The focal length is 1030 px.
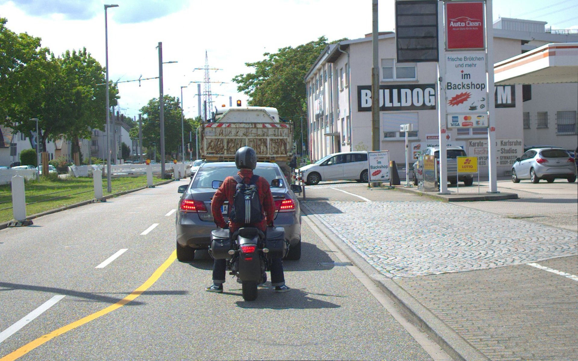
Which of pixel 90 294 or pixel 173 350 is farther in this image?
pixel 90 294

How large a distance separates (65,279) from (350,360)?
634 cm

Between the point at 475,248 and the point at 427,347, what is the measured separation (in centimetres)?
771

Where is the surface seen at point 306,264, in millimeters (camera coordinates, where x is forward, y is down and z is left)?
(15166, 1278, -283)

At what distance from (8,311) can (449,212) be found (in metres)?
16.0

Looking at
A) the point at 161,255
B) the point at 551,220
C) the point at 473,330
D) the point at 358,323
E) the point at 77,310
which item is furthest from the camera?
the point at 551,220

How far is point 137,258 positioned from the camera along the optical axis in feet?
52.6

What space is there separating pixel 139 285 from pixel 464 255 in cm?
521

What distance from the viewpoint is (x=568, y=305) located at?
33.1 feet

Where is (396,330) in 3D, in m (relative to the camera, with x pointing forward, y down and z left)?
(9.34, 1.39, -0.99)

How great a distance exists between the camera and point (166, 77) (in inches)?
3008

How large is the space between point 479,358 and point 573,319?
1.90 metres

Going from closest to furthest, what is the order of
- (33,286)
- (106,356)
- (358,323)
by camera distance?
(106,356) → (358,323) → (33,286)

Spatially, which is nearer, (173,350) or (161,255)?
(173,350)

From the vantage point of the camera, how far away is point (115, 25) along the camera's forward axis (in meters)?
47.9

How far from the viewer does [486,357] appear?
7.62m

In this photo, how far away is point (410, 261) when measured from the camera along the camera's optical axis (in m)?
14.8

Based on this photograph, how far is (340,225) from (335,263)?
7.24 m

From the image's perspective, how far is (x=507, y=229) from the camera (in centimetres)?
1946

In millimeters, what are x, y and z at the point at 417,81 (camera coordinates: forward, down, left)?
(56276, -5199, -7096)

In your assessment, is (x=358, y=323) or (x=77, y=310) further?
(x=77, y=310)

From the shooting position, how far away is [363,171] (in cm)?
5295

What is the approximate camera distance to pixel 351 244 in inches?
707
